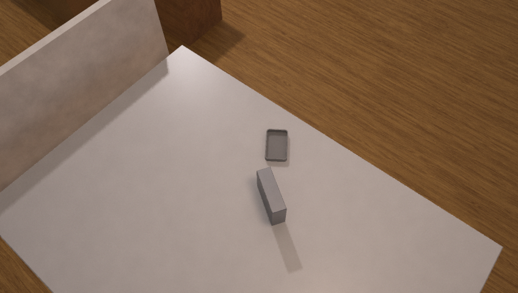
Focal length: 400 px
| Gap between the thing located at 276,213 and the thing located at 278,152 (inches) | 1.8 inches |
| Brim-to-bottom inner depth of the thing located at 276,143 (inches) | 0.3 inches |
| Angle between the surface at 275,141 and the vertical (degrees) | 90° |
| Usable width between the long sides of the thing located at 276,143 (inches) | 1.6 inches |
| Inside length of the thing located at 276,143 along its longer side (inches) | 2.7 inches |
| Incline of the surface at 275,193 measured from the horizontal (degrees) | 0° |
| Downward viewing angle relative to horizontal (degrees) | 59° |
